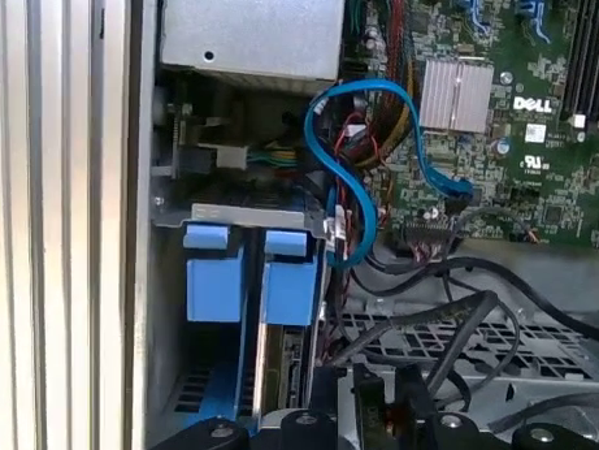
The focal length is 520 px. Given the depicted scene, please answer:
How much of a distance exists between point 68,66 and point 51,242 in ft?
0.382

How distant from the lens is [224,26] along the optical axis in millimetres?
179

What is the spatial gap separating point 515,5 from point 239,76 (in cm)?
21.0

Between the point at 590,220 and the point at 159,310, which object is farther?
the point at 590,220

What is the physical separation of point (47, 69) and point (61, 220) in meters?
0.098

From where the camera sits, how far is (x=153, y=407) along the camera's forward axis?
9.34 inches

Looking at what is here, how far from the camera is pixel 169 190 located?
0.212 m

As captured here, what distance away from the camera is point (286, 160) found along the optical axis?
0.903 feet

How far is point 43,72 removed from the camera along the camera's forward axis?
33.4 centimetres

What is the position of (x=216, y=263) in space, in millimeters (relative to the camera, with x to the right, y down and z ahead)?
(-33, 15, 206)

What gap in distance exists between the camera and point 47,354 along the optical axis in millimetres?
368

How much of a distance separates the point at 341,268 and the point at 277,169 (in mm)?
64

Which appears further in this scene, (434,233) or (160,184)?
(434,233)

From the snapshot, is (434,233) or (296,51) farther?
(434,233)

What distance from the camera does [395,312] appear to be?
35.8 cm

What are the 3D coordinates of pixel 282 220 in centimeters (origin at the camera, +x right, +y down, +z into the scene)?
(-0.6, -0.2, 20.4)

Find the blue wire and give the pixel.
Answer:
(313, 137)

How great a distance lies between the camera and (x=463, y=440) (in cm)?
10.4
